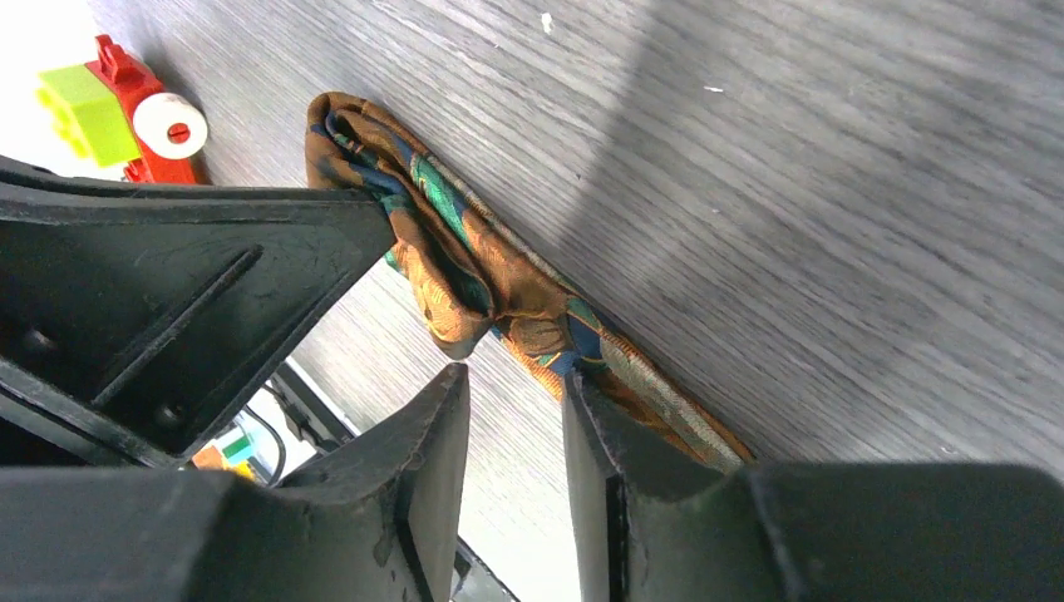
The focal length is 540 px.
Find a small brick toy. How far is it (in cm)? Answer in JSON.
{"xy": [131, 124], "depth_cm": 23.9}
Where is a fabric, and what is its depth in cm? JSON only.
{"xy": [489, 289], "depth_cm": 14.7}
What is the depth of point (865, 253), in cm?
8.7
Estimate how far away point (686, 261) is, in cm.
11.2
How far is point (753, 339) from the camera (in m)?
0.110
